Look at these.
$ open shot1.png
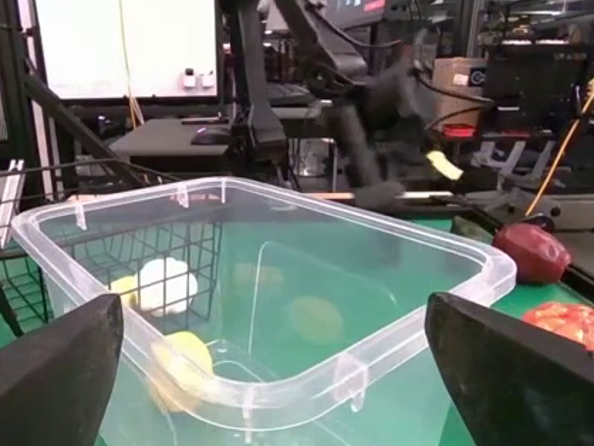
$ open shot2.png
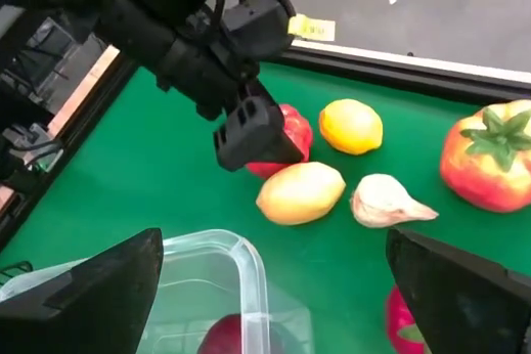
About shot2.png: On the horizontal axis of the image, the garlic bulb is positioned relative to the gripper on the right.
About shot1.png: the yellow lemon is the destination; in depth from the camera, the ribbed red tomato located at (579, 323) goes closer
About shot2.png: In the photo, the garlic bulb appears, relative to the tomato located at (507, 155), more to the left.
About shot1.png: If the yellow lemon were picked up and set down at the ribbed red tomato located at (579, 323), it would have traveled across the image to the right.
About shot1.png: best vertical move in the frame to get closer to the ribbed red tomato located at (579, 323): down
